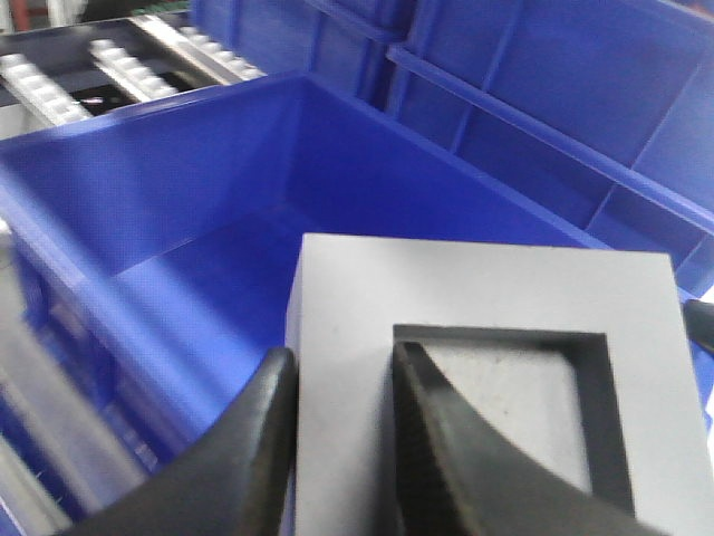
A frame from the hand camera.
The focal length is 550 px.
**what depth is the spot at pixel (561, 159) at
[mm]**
It's about 638 millimetres away.

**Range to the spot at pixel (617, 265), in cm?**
The camera is 14.8 centimetres from the spot at pixel (617, 265).

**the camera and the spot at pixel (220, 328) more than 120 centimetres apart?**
nope

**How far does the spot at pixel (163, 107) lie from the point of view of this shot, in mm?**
The spot at pixel (163, 107) sits about 492 millimetres away.

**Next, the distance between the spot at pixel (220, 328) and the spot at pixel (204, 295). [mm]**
47 millimetres

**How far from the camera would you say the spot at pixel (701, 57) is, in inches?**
I'd say 19.4 inches.

